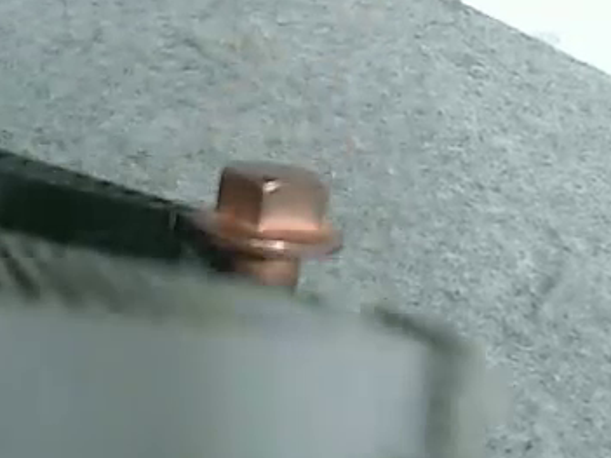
Quick sanity check: pixel column 597, row 46 more than 60 cm out from the camera?
Answer: no
Please determine how far apart pixel column 310, row 246 and pixel column 563, row 451 are.
Answer: 18.2 cm
Could you work out the distance between pixel column 213, row 450 and pixel column 21, row 89?
Answer: 29.9 cm
Give the depth of pixel column 469, row 105 relative to the camera.
Answer: 39.0 cm
Checking: how far is pixel column 563, row 451 from my camera right now?
Answer: 24.4 cm
Pixel column 242, row 61 vs pixel column 213, row 450: how much deeper into the scene is the first?
Answer: 31.7 cm
What is the direct line distance between pixel column 469, row 105 and pixel column 597, row 46?
Answer: 10.4 cm
What's the range from the camera to pixel column 310, row 246?
Answer: 9.5 cm
